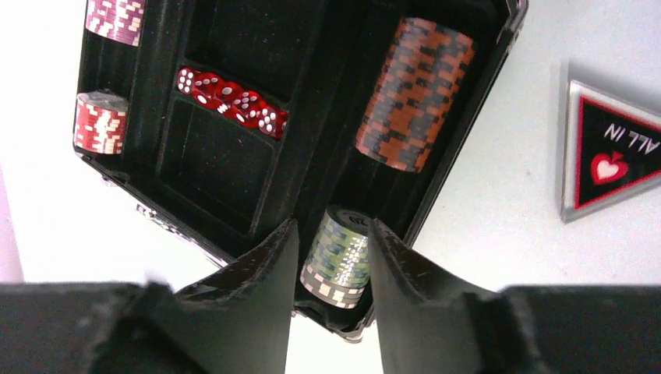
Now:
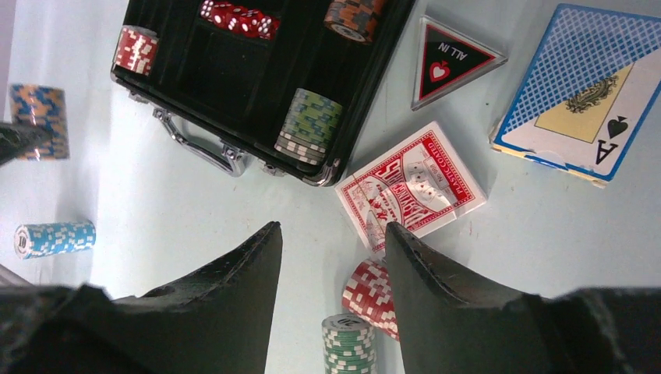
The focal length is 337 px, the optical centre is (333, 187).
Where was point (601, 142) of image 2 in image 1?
out of view
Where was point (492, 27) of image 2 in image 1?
out of view
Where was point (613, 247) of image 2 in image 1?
out of view
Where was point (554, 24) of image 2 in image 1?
out of view
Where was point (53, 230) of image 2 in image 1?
out of view
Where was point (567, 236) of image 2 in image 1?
out of view
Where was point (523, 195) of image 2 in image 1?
out of view
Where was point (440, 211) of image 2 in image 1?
out of view
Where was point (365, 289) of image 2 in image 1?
out of view
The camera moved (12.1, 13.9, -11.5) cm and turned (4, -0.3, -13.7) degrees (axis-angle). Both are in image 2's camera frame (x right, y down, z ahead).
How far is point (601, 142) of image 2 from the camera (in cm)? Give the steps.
Same point in image 1: out of view, so can't triangulate
Depth by eye ≈ 18.5 cm
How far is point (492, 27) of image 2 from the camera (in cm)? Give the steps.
Same point in image 1: out of view, so can't triangulate
Depth by eye ≈ 23.0 cm
